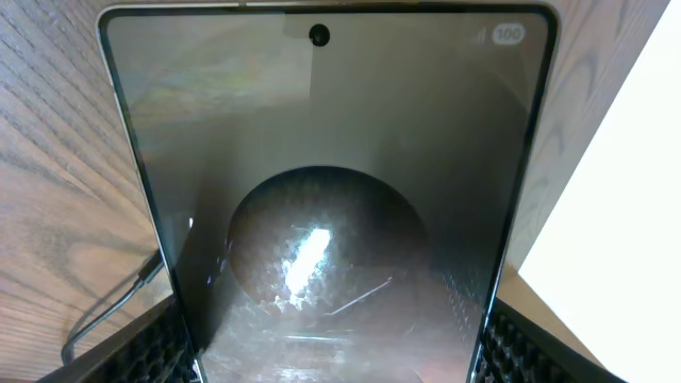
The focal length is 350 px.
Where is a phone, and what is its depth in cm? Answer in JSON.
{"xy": [330, 122], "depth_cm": 7.2}
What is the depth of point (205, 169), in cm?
7.6
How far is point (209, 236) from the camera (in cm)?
8.3
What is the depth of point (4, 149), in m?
0.17
